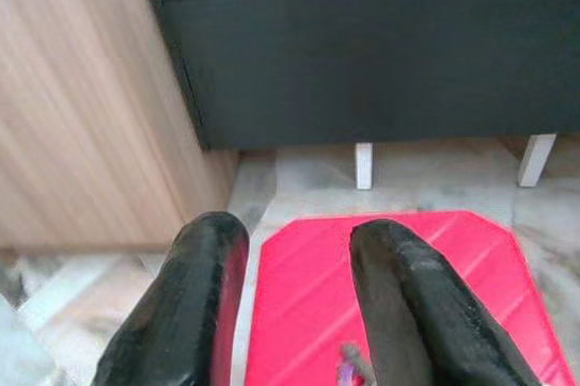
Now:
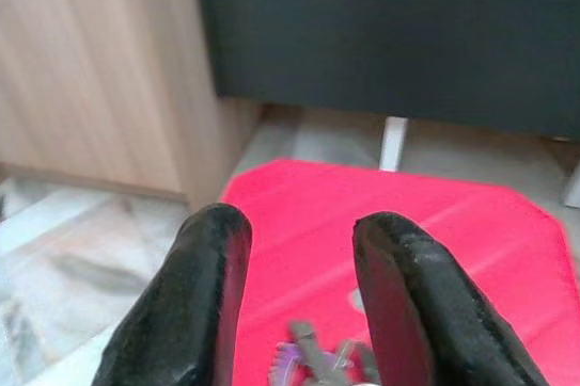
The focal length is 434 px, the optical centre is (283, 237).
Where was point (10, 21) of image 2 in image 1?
[18, 129]
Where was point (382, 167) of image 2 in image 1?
[359, 184]
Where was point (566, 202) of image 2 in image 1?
[521, 183]
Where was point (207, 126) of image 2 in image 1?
[200, 179]
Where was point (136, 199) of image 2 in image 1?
[145, 255]
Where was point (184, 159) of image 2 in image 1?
[187, 214]
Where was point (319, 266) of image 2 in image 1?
[346, 301]
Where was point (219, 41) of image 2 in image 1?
[198, 106]
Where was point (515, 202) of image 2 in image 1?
[475, 221]
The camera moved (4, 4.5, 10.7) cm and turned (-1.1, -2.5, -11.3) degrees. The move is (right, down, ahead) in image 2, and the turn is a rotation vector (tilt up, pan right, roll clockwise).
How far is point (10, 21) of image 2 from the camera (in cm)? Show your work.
In image 1: (18, 129)
Lens distortion: small
Corrected for the turn = (18, 129) rotated by (1.1, 2.5, 11.3) degrees = (68, 76)
Parallax in x = 68 - 10 = 58 px
Pixels from centre = 68 - 283 = -215 px
Depth = (focal length · move right - pixels from centre · move ahead) / parallax = (434 · 4 - (-215) · 10.7) / 58 = (1736 - (-2300.5)) / 58 = 4036.5 / 58 = 69.6 cm
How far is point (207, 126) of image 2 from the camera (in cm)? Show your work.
In image 1: (200, 179)
Lens distortion: small
Corrected for the turn = (200, 179) rotated by (1.1, 2.5, 11.3) degrees = (233, 158)
Parallax in y = 158 - 126 = 32 px
Pixels from centre = 158 - 237 = -79 px
Depth = (focal length · move down - pixels from centre · move ahead) / parallax = (434 · 4.5 - (-79) · 10.7) / 32 = (1953 - (-845.3)) / 32 = 2798.3 / 32 = 87.4 cm
